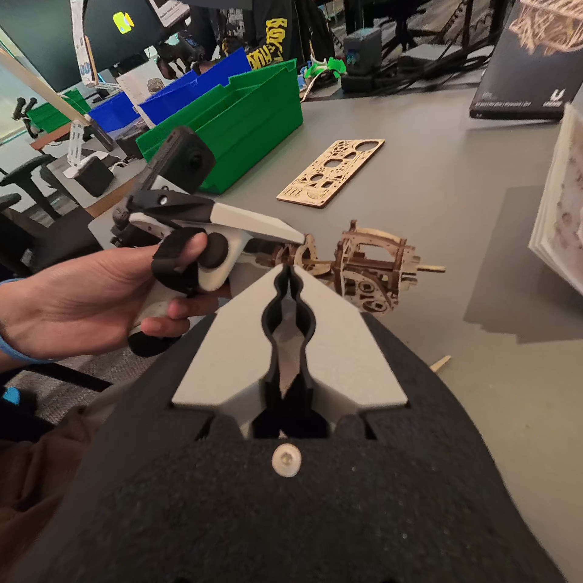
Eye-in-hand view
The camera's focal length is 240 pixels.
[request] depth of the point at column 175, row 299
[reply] Maybe 7.7 in.
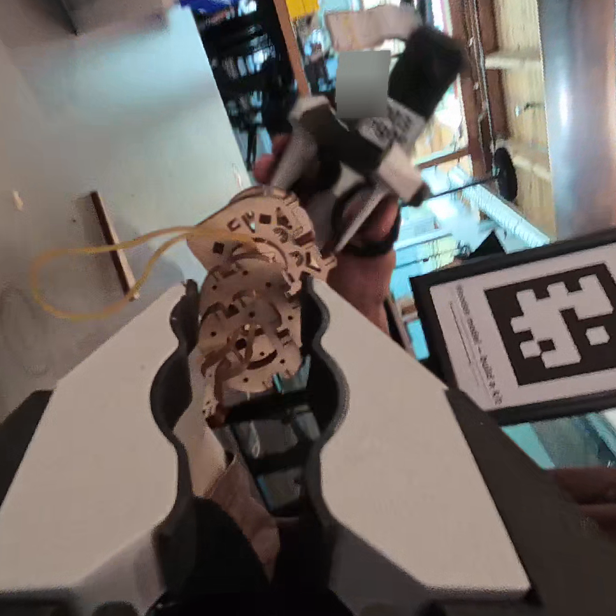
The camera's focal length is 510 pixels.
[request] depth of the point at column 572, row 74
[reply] Maybe 158.5 in.
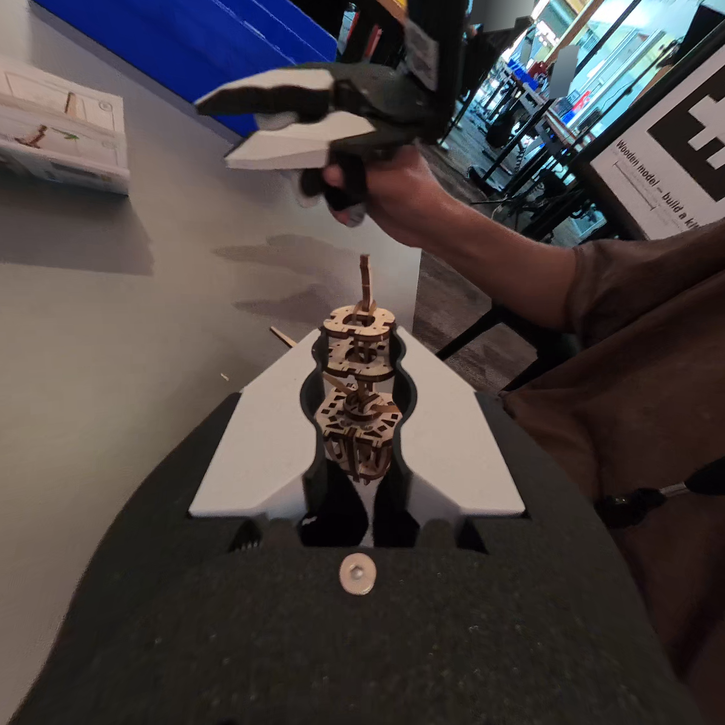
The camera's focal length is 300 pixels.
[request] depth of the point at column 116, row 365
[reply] Maybe 7.5 in.
